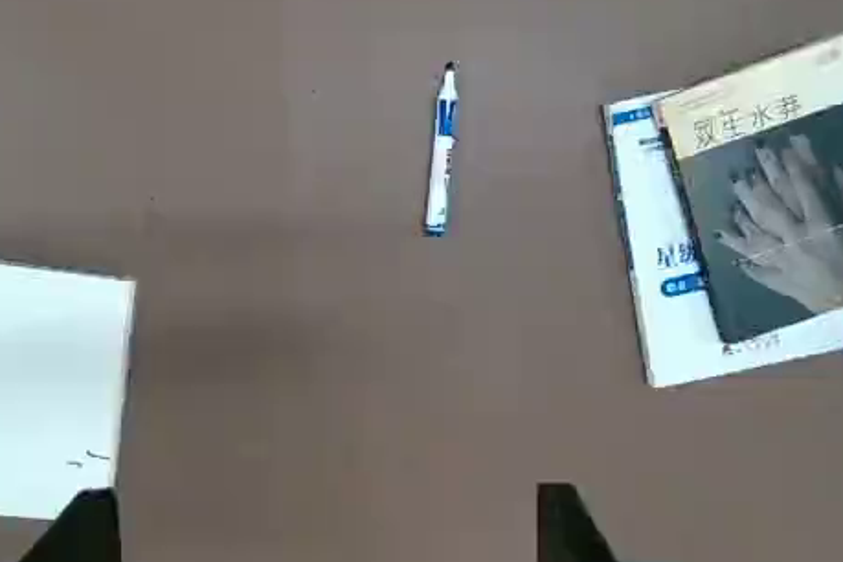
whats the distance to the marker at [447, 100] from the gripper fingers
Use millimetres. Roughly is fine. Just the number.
440
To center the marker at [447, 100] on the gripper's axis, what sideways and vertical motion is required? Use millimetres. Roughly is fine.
right: 65 and up: 117
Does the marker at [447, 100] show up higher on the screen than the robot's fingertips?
yes
